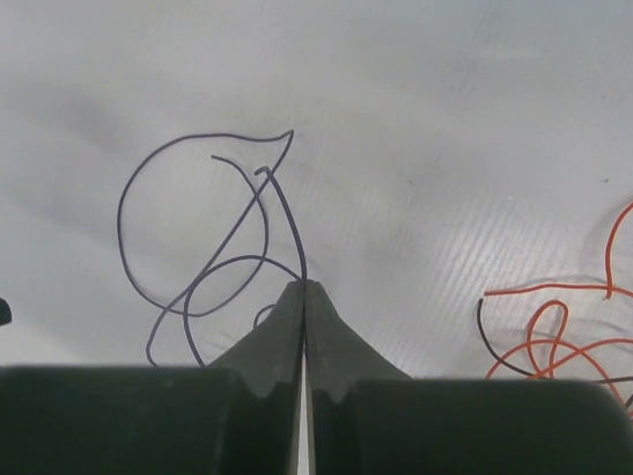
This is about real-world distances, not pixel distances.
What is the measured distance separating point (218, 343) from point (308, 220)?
9.9 cm

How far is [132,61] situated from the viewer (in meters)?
0.29

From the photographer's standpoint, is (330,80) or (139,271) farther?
(139,271)

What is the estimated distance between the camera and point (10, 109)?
31.4cm

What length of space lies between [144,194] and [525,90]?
0.24 m

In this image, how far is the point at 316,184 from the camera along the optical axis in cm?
27.3

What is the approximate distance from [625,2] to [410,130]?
4.85 inches

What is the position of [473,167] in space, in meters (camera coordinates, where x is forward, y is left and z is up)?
(0.255, -0.088, 0.040)

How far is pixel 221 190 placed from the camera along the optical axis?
28.6 centimetres

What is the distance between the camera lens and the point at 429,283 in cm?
26.3

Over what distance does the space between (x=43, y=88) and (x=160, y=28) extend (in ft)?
0.31

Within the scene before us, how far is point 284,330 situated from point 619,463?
77 millimetres

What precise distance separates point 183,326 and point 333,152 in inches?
5.81

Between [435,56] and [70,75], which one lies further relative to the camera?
[70,75]

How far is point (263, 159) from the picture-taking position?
0.28 meters

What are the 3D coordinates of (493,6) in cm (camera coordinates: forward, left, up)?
(25.0, -9.7, 12.6)

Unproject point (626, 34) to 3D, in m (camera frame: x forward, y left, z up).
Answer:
(0.238, -0.161, 0.105)

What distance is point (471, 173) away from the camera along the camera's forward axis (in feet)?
0.84

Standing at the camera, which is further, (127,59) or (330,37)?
(127,59)

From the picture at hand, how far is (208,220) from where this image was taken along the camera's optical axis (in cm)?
28.8

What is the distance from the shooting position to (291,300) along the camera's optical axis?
0.415ft
